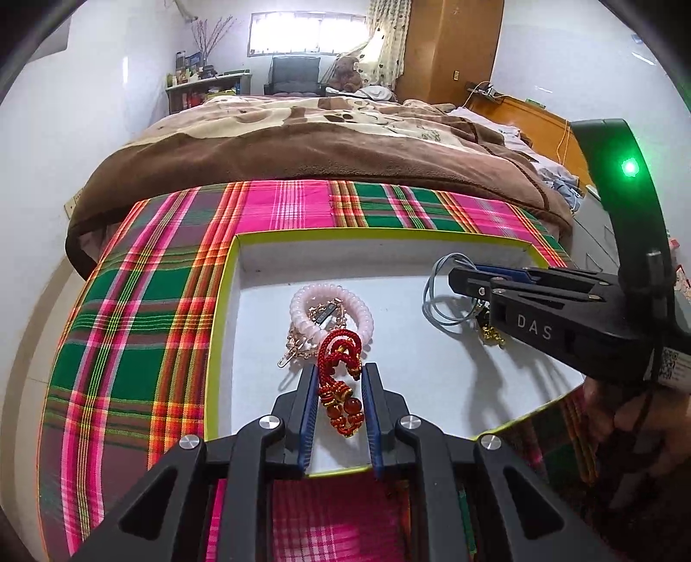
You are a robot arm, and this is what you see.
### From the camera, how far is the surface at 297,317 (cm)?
14.6

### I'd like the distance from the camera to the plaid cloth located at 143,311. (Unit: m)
0.155

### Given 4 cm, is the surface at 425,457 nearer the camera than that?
no

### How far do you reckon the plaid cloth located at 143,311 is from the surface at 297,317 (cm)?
12.2

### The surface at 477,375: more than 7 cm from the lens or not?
yes

